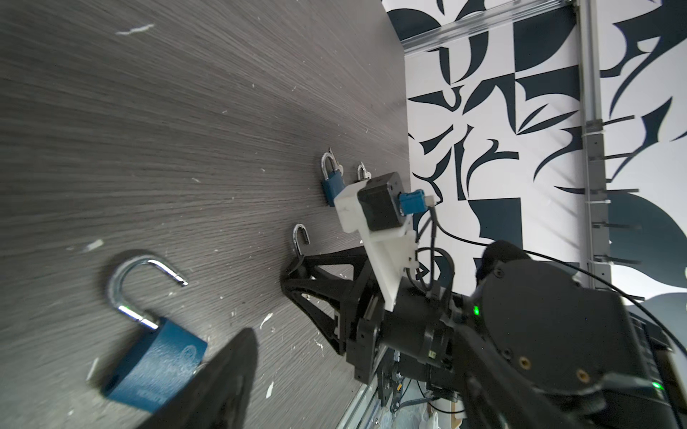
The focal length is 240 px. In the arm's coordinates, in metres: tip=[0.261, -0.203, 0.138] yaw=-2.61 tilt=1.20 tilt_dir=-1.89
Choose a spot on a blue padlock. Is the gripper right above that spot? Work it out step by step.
Blue padlock: at (161, 362)
Where the gripper would land: (170, 311)
Gap right in the image ≈ -0.008 m
Gap up in the image ≈ -0.022 m
Image right, in the arm's axes = (cos(yaw), sin(yaw)) = (cos(-2.61), sin(-2.61)) = (-0.862, -0.507)
Image up, in the arm's axes = (-sin(yaw), cos(yaw)) = (0.507, -0.862)
Move = gap right × image right + gap up × image up = -0.008 × (-0.862, -0.507) + (-0.022) × (0.507, -0.862) = (-0.004, 0.023) m
Goal = tip + move = (0.261, -0.203) + (-0.004, 0.023) = (0.257, -0.180) m
Distance to move = √((-0.004)² + 0.023²) = 0.023 m
Lined up (within 0.02 m)? 0.023 ≥ 0.02, so no
